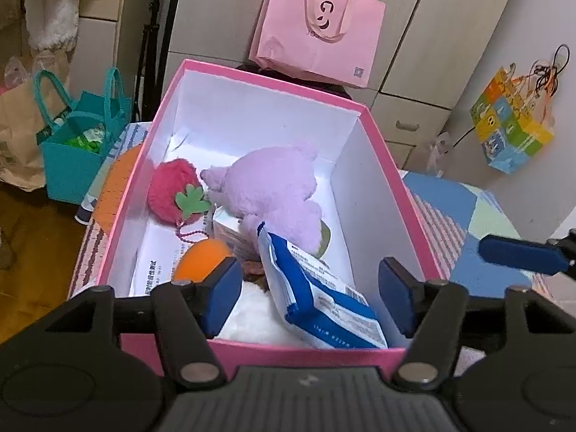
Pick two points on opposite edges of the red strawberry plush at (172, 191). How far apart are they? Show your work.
Physical size: about 5.8 cm
Edge pixels: (161, 163), (186, 224)
Size in pixels = sqrt((186 - 161)^2 + (224 - 163)^2) = 66 px
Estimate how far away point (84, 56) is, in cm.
101.7
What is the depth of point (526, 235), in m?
0.943
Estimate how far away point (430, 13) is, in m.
1.068
